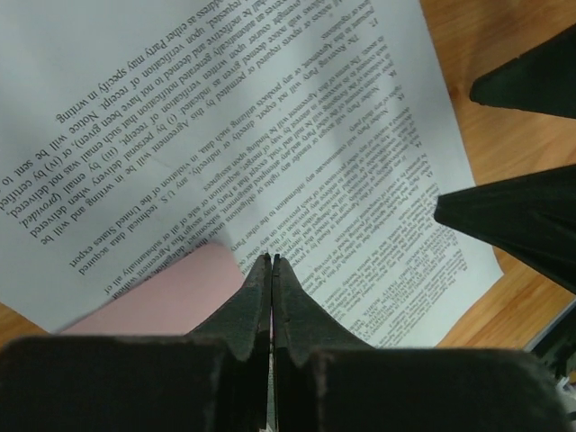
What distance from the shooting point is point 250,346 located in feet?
0.227

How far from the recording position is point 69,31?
0.383 ft

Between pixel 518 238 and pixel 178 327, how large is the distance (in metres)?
0.143

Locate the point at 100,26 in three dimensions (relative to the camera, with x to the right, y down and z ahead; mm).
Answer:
(-59, -60, 120)

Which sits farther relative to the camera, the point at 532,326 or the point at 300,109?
the point at 532,326

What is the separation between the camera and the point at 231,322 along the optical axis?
84mm

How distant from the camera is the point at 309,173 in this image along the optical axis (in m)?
0.179

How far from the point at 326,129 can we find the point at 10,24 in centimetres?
12.0

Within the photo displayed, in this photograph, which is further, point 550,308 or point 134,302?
point 550,308

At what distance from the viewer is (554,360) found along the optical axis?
1.264 ft

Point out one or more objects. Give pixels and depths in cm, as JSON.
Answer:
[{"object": "pink clipboard", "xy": [157, 301], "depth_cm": 15.7}]

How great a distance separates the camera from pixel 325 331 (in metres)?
0.080

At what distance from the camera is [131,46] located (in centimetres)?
12.7

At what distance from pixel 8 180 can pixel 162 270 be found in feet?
0.202

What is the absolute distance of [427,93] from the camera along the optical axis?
20.2cm

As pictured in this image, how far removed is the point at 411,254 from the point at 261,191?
11.3 centimetres

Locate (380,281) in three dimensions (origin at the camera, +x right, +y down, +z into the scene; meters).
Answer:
(0.053, 0.038, 0.227)

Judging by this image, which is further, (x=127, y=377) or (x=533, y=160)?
(x=533, y=160)
